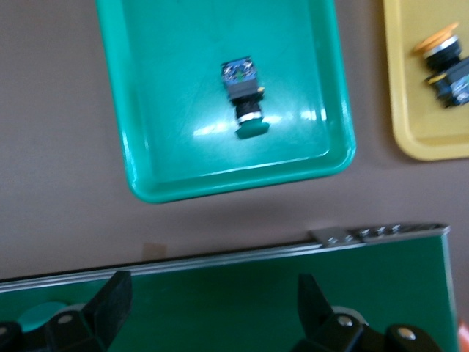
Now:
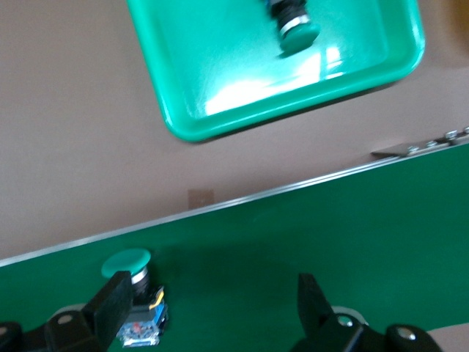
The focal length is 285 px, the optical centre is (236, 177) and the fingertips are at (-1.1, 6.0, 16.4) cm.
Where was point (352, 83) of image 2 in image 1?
[295, 173]
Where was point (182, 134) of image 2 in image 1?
[143, 196]
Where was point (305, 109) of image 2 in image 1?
[254, 187]
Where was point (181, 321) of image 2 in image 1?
out of view
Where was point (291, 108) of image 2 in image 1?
[242, 186]
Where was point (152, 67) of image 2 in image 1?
[122, 133]
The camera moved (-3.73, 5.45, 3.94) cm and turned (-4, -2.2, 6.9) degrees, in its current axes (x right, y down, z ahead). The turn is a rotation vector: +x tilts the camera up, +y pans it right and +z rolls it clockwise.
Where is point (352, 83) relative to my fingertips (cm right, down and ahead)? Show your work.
In image 1: (295, 173)
Lens distortion: small
Corrected for the turn = (295, 173) rotated by (4, 2.2, -6.9) degrees = (305, 145)
Parallax in y = 145 − 83 = 62 px
Pixels from centre = 145 − 177 = -32 px
Depth = (focal length × move down − pixels from centre × move ahead) ÷ parallax = (285 × 5.45 − (-32) × 3.94) ÷ 62 = (1553.25 − (-126.08)) ÷ 62 = 1679.33 ÷ 62 = 27.1 cm
Right of the camera ≈ 11.2 cm
Down from the camera ≈ -9.0 cm
From the fingertips = (right, down, depth) − fingertips = (11.2, -9.0, 27.1) − (-1.1, 6.0, 16.4) = (12.3, -15.0, 10.7) cm
Would closing now pinch that exact spot? no
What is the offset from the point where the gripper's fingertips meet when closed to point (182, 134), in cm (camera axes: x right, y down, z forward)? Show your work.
In image 1: (143, 196)
Lens distortion: small
Corrected for the turn = (143, 196) rotated by (4, 2.2, -6.9) degrees = (157, 186)
Parallax in y = 186 − 134 = 52 px
Pixels from centre = 186 − 177 = 9 px
Depth = (focal length × move down − pixels from centre × move ahead) ÷ parallax = (285 × 5.45 − 9 × 3.94) ÷ 52 = (1553.25 − 35.46) ÷ 52 = 1517.79 ÷ 52 = 29.2 cm
Right of the camera = (x − centre x) × depth ÷ focal length = (182 − 236) × 29.2 ÷ 285 = -5.5 cm
Down from the camera = (y − centre y) × depth ÷ focal length = (134 − 177) × 29.2 ÷ 285 = -4.4 cm
From the fingertips = (right, down, depth) − fingertips = (-5.5, -4.4, 29.2) − (-1.1, 6.0, 16.4) = (-4.4, -10.4, 12.8) cm
Would closing now pinch that exact spot? no
